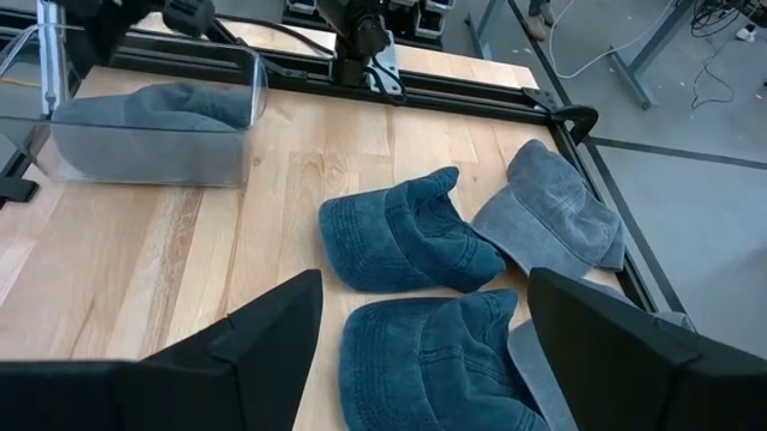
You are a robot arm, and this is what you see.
Operator: Which direction, right or left, would you tug the stitched brim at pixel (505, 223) to get it farther from the middle of the image?
(a) left
(b) right
Robot: b
Operator: Going by the picture, should the stitched brim be shifted right or left to make it more off-centre?
(a) right
(b) left
Robot: a
Operator: Which side edge of the image, right or left, would the grey hat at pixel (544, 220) reach first if pushed sideways along the shortest route out?
(a) right
(b) left
Robot: a
